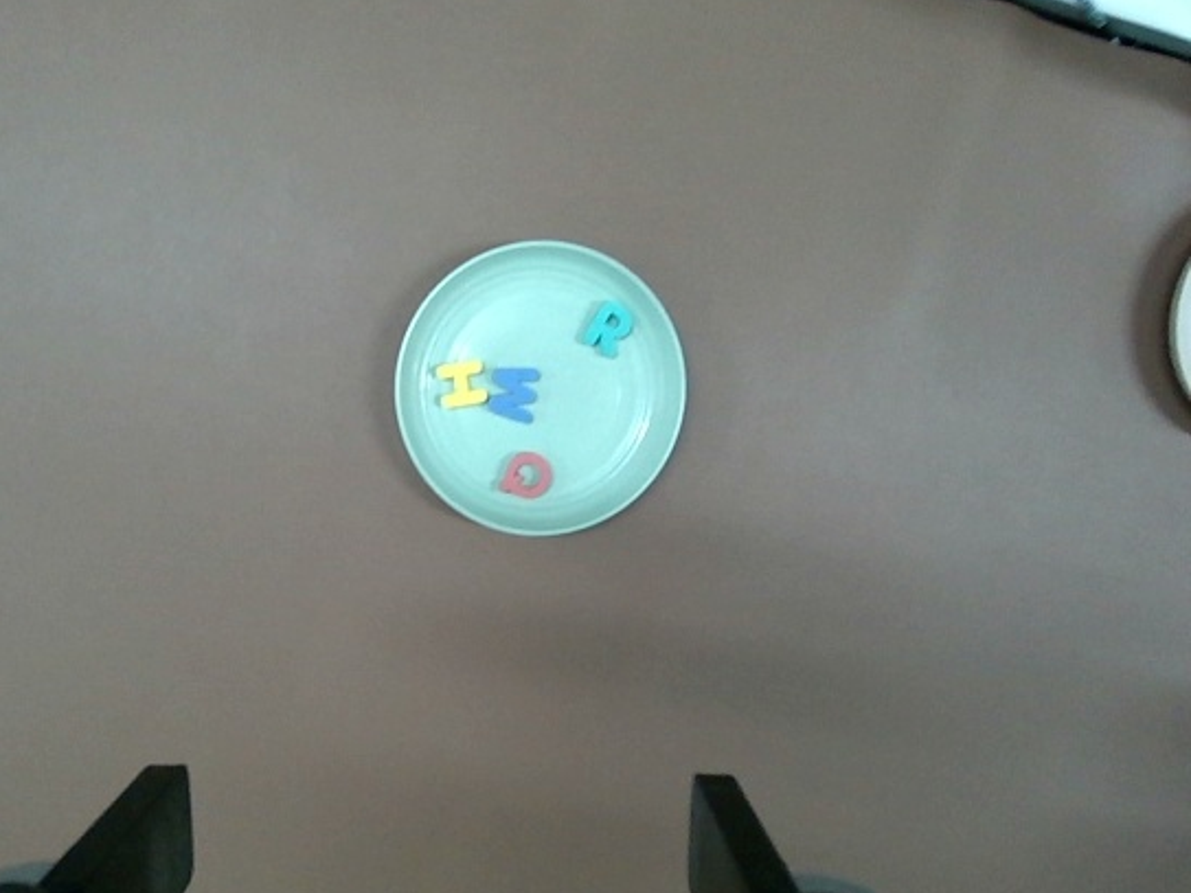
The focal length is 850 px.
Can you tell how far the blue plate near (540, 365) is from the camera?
59.9 centimetres
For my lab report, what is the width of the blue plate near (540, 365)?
20.0 centimetres
